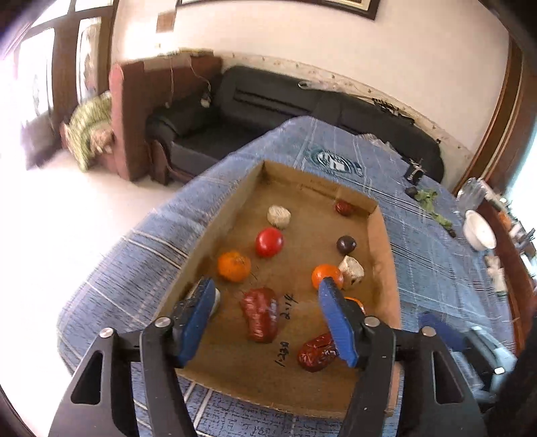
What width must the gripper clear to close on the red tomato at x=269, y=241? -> 3.0 centimetres
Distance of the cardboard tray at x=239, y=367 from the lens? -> 13.7 centimetres
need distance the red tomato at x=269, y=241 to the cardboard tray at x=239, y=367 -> 12.4 centimetres
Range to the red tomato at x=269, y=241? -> 21.0 centimetres
